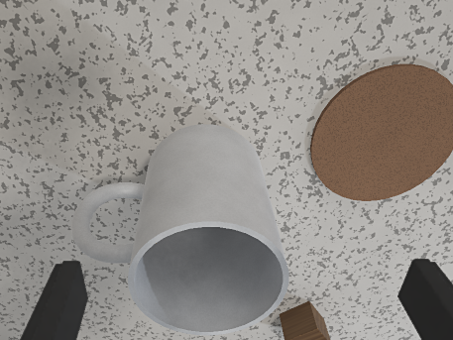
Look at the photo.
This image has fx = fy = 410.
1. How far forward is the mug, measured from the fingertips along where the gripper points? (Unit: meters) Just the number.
0.117
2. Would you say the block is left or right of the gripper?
right
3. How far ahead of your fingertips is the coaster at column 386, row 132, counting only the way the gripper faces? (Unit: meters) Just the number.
0.154
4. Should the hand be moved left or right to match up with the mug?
left
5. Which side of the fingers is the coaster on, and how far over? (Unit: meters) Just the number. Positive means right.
+0.107
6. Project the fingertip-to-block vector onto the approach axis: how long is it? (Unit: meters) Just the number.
0.136
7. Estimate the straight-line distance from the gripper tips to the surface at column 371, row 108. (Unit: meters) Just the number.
0.180
